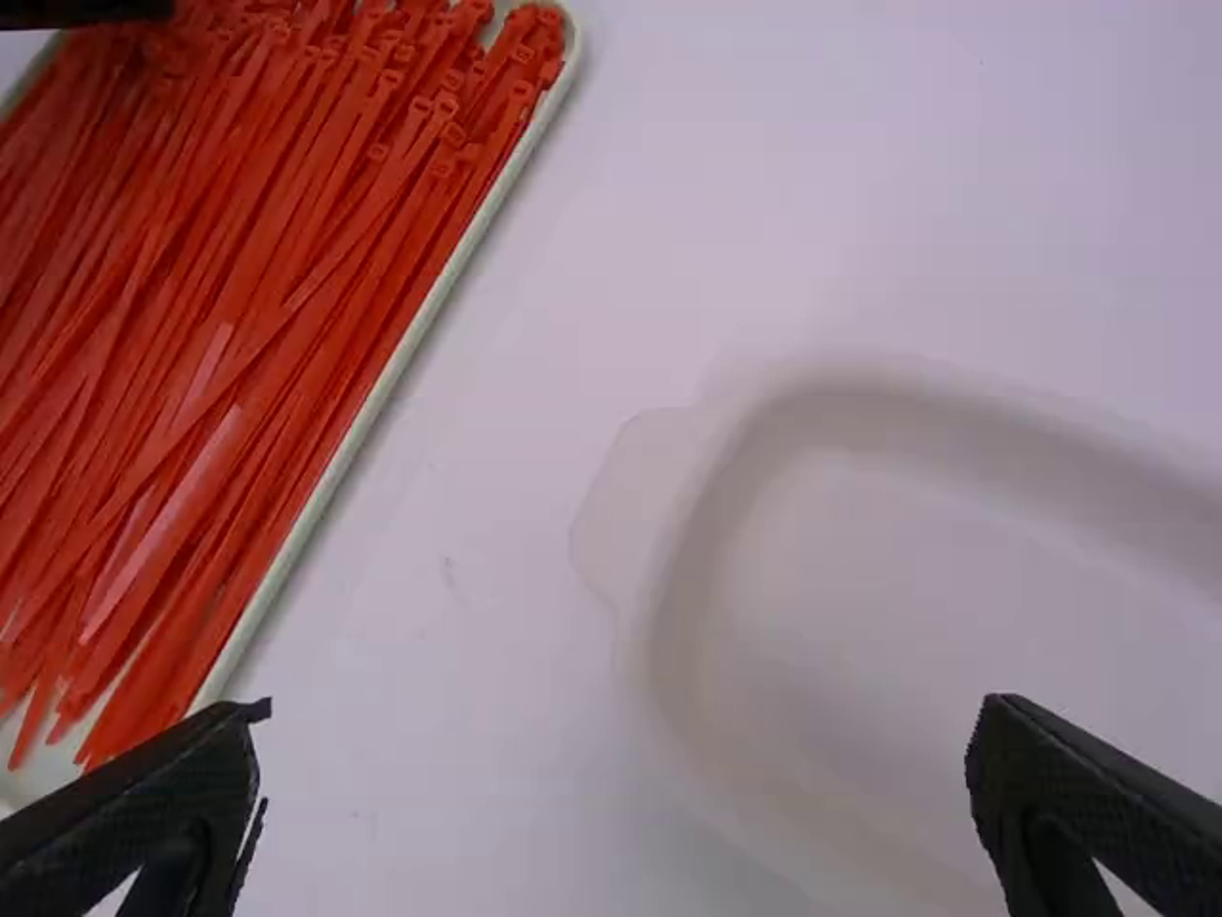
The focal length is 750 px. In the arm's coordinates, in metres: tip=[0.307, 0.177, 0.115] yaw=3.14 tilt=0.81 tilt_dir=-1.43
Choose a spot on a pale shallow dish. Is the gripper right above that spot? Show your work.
Pale shallow dish: at (833, 554)
Going straight down, the gripper lands at: (682, 740)
Error right in the image ≈ 0.049 m
Error up in the image ≈ 0.057 m
Image right, in the arm's axes = (cos(yaw), sin(yaw)) = (cos(3.14), sin(3.14)) = (-1.000, 0.002)
Image up, in the arm's axes = (-sin(yaw), cos(yaw)) = (-0.002, -1.000)
Move = error right × image right + error up × image up = 0.049 × (-1.000, 0.002) + 0.057 × (-0.002, -1.000) = (-0.049, -0.057) m
Target = tip + move = (0.307, 0.177) + (-0.049, -0.057) = (0.258, 0.120) m
Distance to move = √((-0.049)² + (-0.057)²) = 0.075 m
Lined up (within 0.02 m)? 0.075 ≥ 0.02, so no
